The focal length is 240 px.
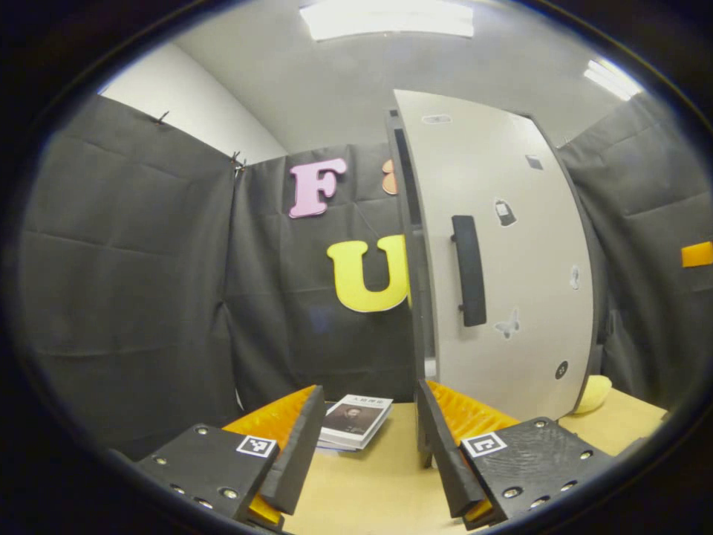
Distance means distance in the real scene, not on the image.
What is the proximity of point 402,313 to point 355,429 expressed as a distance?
52.7 cm

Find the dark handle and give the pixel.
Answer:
[469,271]

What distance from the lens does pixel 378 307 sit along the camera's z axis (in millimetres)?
902

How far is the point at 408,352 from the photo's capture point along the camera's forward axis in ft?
2.864

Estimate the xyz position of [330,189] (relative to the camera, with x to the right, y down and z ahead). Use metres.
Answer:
(-0.122, -0.410, 1.047)

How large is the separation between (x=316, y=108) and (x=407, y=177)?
2.183m

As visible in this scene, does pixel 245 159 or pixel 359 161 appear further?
pixel 245 159

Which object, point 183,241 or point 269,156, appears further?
point 269,156

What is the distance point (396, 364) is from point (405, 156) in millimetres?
838

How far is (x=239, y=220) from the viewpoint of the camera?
1.066 m

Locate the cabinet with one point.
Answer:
(512,260)

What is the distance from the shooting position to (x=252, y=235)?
3.443ft

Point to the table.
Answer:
(378, 475)

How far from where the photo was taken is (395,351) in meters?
0.884

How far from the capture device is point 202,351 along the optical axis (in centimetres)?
77.6

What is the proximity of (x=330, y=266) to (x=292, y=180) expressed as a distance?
1.840ft

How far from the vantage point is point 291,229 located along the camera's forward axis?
104.8 centimetres

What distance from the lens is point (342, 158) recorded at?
42.72 inches

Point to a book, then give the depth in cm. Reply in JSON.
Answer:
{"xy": [356, 420], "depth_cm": 53.2}

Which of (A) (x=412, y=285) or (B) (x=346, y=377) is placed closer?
(A) (x=412, y=285)

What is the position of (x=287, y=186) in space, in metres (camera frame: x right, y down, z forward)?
(-0.353, -0.464, 1.097)
